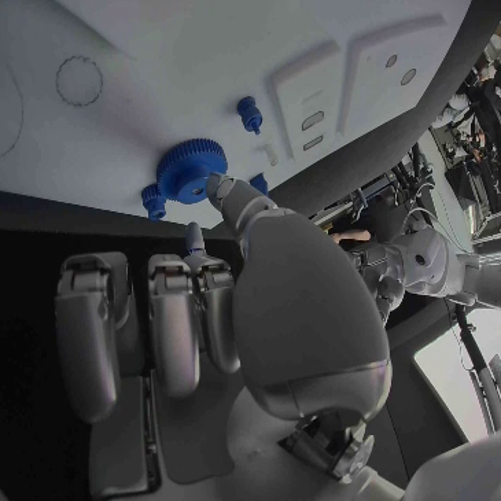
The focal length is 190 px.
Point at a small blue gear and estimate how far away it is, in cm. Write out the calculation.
Location: (181, 175)
Edges: (167, 198), (212, 141)
Size in the image = sqrt((212 - 167)**2 + (198 - 141)**2) = 73 px
True size ~ 5.3 cm
Distance from the camera = focal length * true size / size in the image = 190 * 5.3 / 73 = 13.8 cm
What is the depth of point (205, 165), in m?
0.135
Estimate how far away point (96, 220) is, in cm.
14.3
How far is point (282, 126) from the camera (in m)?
0.150
